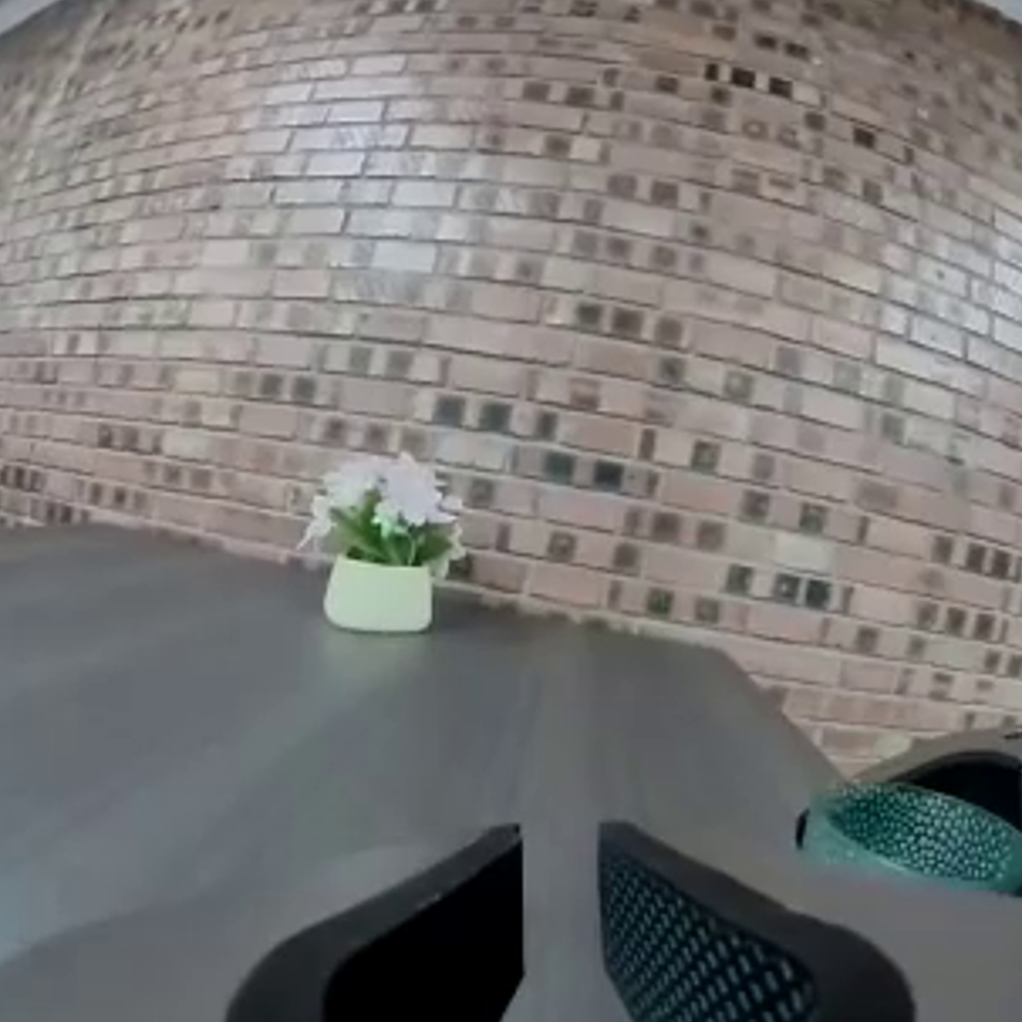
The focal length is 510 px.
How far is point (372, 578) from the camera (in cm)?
53.8
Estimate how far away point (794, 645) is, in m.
0.787
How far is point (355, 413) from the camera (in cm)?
76.2
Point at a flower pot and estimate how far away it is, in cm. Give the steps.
Location: (372, 598)
Endpoints: (329, 591), (429, 602)
Apparent size = √((429 - 329)² + (602 - 591)²) = 101 px
Real size ≈ 11.3 cm
Depth = focal length · real size / apparent size = 510 · 11.3 / 101 = 57.1 cm
